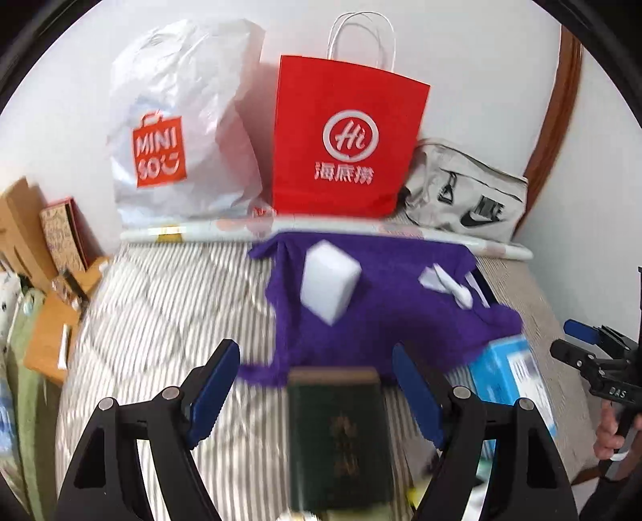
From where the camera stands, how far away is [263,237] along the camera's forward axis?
34.5 cm

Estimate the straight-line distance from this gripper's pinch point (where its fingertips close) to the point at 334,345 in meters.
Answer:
0.15

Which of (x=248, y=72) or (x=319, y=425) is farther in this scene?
(x=248, y=72)

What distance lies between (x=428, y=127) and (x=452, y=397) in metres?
0.54

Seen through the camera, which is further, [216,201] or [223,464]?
[216,201]

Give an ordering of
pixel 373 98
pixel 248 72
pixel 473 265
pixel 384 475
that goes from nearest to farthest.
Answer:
pixel 384 475 < pixel 248 72 < pixel 373 98 < pixel 473 265

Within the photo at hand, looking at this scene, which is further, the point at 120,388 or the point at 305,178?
the point at 305,178

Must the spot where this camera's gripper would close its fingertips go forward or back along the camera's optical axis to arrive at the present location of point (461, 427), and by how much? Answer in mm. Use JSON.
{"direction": "back", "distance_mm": 76}

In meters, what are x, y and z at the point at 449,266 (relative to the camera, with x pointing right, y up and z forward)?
(0.230, 0.020, 0.385)

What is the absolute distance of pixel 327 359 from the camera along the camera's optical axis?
0.835ft

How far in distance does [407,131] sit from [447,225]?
0.649 ft

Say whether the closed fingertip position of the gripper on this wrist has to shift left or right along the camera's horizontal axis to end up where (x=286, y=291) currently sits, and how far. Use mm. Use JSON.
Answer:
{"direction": "left", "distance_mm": 34}

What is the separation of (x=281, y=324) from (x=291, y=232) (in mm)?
142

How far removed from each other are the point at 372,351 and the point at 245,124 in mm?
374

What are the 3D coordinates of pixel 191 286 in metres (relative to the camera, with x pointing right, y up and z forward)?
(-0.168, -0.011, 0.300)

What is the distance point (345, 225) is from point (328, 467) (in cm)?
31.5

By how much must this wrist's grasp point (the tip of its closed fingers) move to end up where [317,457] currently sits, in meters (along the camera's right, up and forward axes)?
(0.001, -0.094, 0.012)

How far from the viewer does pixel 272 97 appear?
0.29 m

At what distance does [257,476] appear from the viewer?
0.553 feet

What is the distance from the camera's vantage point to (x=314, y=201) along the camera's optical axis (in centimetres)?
40.9

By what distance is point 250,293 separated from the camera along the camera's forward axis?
1.012 ft

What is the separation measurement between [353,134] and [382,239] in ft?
0.55

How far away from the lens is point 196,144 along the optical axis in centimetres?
24.7

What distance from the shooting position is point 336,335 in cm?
27.9

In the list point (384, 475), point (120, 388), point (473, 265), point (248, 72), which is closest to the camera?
point (384, 475)

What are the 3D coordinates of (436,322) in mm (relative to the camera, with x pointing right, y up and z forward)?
(165, -61, 311)

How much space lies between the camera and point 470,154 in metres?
0.36
